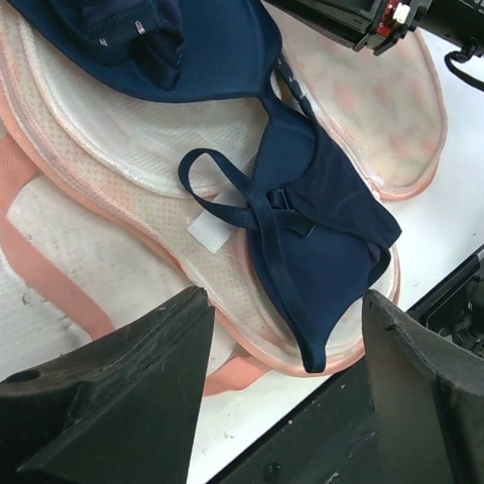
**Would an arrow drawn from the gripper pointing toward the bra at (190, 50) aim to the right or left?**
left

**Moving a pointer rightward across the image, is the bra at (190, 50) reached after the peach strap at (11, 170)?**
yes

